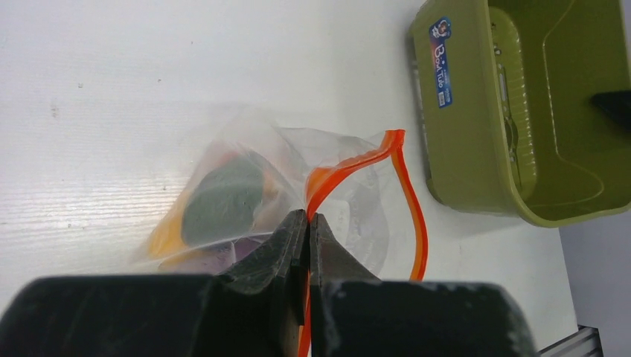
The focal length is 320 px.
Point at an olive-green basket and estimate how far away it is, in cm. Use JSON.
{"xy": [529, 152], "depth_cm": 58.7}
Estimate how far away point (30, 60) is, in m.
0.32
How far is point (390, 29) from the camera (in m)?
0.54
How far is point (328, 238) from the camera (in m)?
0.11
